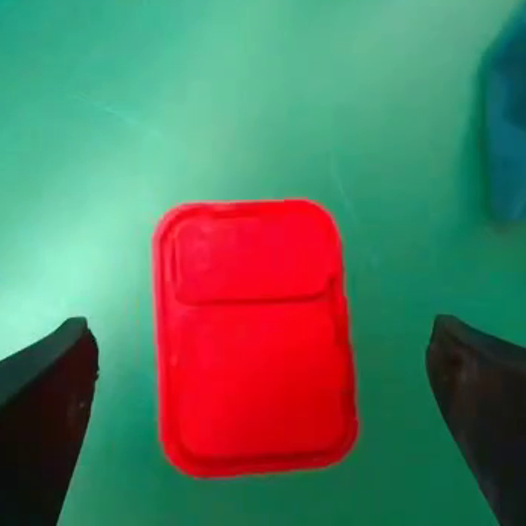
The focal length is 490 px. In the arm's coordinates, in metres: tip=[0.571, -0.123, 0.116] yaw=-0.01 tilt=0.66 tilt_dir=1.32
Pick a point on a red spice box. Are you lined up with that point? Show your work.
Red spice box: at (257, 380)
Where the gripper would land if lowered vertically: (254, 346)
Offset right in the image ≈ 0.001 m
Offset up in the image ≈ -0.007 m
Image right, in the arm's axes = (cos(yaw), sin(yaw)) = (cos(-0.01), sin(-0.01)) = (1.000, -0.010)
Image up, in the arm's axes = (-sin(yaw), cos(yaw)) = (0.010, 1.000)
Move = offset right × image right + offset up × image up = 0.001 × (1.000, -0.010) + (-0.007) × (0.010, 1.000) = (0.001, -0.007) m
Target = tip + move = (0.571, -0.123) + (0.001, -0.007) = (0.572, -0.130) m
Length of the move = √(0.001² + (-0.007)²) = 0.007 m
Lined up (within 0.02 m)? 0.007 < 0.02, so yes
